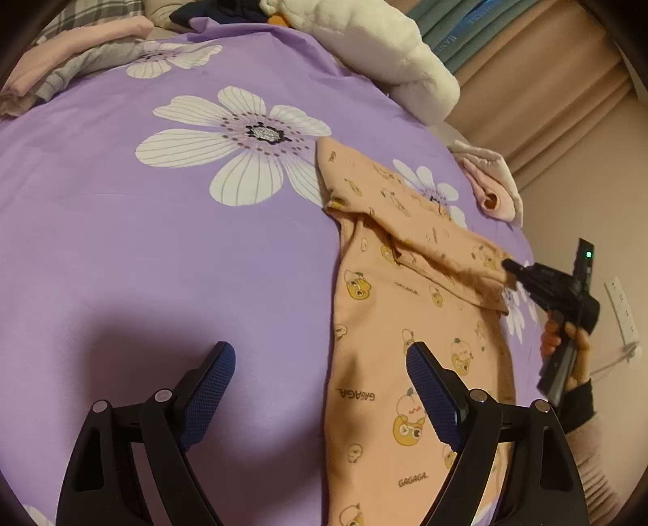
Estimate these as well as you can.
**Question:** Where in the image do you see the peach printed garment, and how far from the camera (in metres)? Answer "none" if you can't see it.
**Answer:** [389, 364], 0.167 meters

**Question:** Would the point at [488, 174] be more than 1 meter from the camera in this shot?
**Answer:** no

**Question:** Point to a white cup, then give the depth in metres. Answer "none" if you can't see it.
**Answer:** none

